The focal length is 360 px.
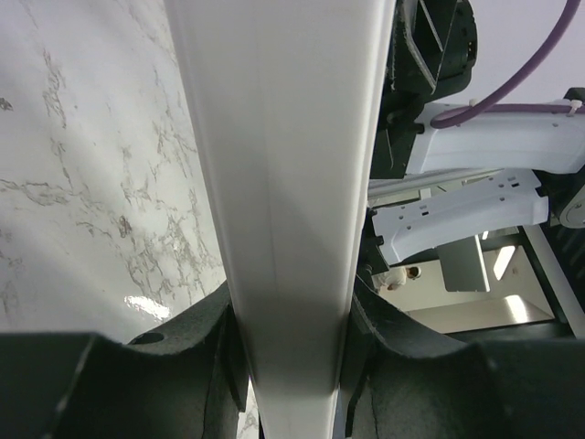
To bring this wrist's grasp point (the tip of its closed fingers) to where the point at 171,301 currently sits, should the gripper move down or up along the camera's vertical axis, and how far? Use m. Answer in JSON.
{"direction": "down", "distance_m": 0.037}

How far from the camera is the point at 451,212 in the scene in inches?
17.04

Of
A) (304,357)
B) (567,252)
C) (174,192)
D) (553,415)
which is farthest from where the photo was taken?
(567,252)

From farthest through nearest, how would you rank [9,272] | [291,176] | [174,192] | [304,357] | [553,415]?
1. [174,192]
2. [9,272]
3. [304,357]
4. [291,176]
5. [553,415]

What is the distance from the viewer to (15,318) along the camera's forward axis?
0.140 m

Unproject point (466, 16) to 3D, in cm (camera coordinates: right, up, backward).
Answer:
(12.5, 15.2, -26.2)

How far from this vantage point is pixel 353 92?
0.214ft

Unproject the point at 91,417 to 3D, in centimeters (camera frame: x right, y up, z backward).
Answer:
(-2.4, -2.2, -4.1)

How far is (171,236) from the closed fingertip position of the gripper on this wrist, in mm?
147

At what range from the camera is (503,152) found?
13.87 inches

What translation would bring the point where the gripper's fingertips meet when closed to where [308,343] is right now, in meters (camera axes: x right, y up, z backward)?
(0.005, -0.018, 0.043)

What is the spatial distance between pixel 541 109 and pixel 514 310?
12.732 ft

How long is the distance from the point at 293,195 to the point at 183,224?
22.5 centimetres

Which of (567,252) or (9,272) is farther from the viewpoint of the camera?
(567,252)

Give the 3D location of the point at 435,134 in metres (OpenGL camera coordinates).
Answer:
(0.128, 0.080, -0.331)

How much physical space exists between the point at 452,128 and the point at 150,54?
0.271m

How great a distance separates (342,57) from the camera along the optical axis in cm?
6.1

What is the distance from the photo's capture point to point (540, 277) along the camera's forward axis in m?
3.607

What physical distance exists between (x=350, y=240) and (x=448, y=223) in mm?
385

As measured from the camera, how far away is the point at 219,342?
0.086m

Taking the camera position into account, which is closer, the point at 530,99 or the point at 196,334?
the point at 196,334

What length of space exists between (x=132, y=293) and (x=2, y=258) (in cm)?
7.8

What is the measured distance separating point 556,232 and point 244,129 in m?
4.332

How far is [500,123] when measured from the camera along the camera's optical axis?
33.6 centimetres

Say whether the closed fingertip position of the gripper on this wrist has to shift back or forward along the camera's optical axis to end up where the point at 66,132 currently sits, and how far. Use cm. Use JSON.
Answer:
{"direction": "forward", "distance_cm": 3.5}

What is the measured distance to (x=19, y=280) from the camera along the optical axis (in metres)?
0.145

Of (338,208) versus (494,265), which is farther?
(494,265)
